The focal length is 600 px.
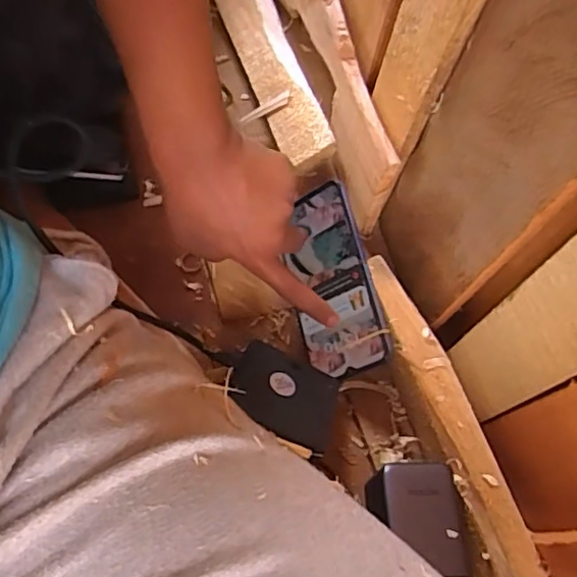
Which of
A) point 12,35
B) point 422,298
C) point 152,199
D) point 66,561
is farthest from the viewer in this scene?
point 152,199

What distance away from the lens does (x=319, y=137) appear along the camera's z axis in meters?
0.529

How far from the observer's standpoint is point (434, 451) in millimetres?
454

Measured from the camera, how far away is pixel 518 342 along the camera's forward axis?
0.374 metres

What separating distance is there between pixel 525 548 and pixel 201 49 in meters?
0.375

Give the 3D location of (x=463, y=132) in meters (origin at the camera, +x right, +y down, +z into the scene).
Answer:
(0.110, -0.098, 0.380)

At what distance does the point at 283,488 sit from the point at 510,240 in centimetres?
20.0

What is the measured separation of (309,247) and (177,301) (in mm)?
121

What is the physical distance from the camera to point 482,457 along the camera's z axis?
0.417 meters

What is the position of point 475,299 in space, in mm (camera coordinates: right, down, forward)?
(137, 8, 441)

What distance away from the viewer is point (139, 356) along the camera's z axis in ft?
1.098

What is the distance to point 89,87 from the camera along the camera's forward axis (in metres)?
0.491

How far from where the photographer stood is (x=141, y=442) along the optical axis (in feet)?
0.935

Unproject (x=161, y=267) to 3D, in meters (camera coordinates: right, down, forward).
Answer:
(-0.110, -0.018, 0.518)

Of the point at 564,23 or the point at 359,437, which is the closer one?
the point at 564,23

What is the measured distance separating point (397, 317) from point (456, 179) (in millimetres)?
111

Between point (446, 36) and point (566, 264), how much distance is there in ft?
0.519

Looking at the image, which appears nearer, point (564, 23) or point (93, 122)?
point (564, 23)

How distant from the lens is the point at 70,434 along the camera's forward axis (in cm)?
27.8

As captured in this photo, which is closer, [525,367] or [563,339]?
[563,339]

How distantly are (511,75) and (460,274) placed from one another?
14.3 cm

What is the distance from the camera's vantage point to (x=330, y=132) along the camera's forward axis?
20.77 inches

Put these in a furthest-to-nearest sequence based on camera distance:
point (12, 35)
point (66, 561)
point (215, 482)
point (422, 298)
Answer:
1. point (422, 298)
2. point (12, 35)
3. point (215, 482)
4. point (66, 561)
